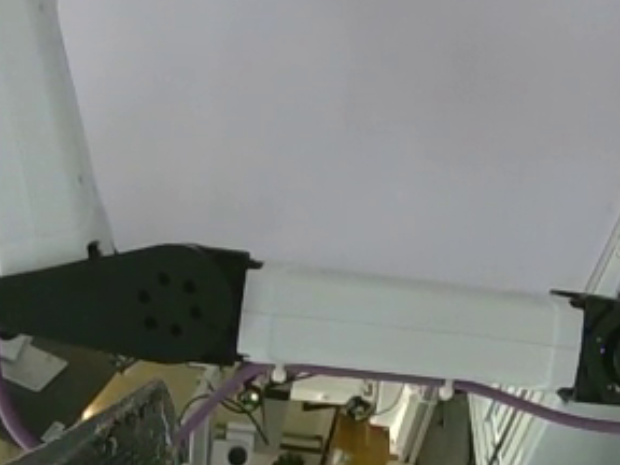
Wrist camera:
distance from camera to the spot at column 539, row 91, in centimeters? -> 73.2 cm
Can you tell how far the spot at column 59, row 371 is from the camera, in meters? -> 0.920 m
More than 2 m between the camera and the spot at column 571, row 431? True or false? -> False
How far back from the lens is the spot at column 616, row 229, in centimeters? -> 80.2 cm
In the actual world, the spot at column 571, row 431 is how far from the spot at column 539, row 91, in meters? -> 0.347 m
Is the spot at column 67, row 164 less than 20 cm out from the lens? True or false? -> False
